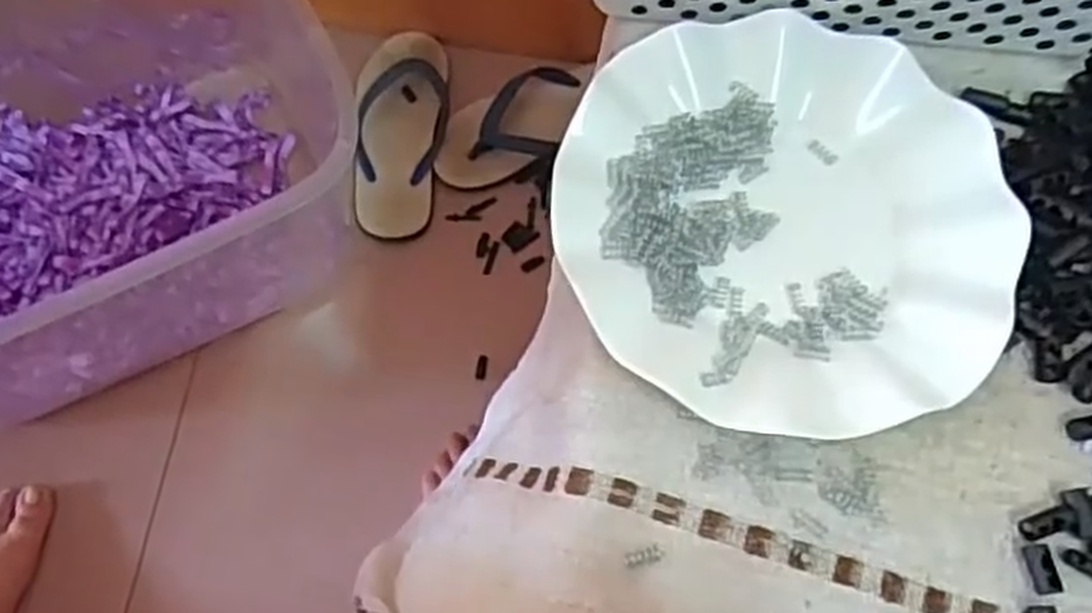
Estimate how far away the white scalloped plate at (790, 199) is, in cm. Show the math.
Endpoints: (550, 224), (1030, 224)
True size ≈ 20.0 cm
Size in the image = 1030 − 550 = 480 px
Focal length ≈ 930 px
Depth = focal length × true size ÷ size in the image = 930 × 20.0 ÷ 480 = 38.8 cm
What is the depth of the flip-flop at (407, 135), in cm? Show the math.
Endpoints: (405, 31), (399, 240)
True size ≈ 21.9 cm
Size in the image = √((405 − 399)² + (240 − 31)²) = 209 px
Depth = focal length × true size ÷ size in the image = 930 × 21.9 ÷ 209 = 97.4 cm
